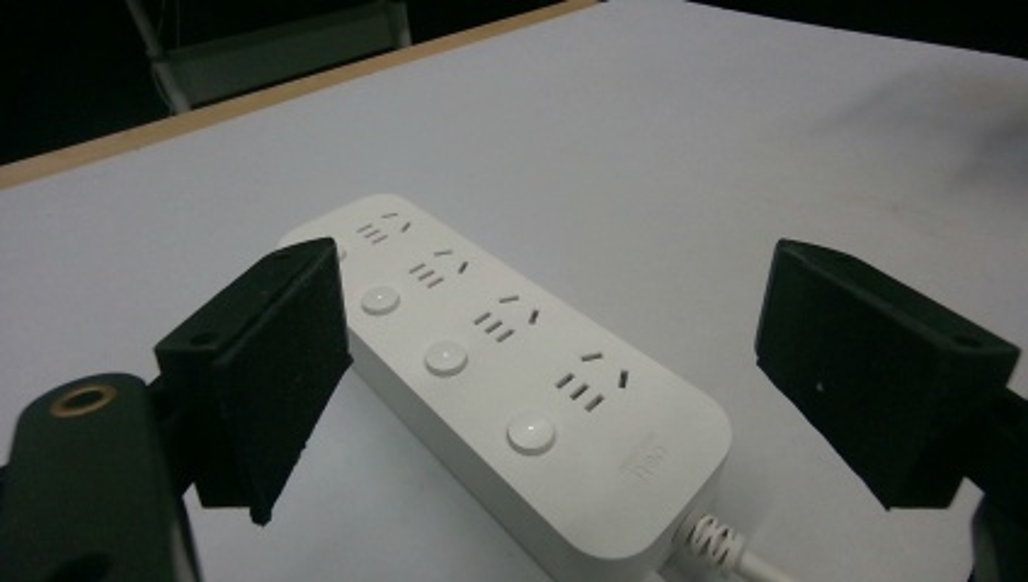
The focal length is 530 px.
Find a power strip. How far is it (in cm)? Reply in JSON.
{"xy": [510, 364], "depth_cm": 18.0}
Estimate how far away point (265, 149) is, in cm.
38.5
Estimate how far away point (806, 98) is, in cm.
42.5
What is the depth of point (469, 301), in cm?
20.5
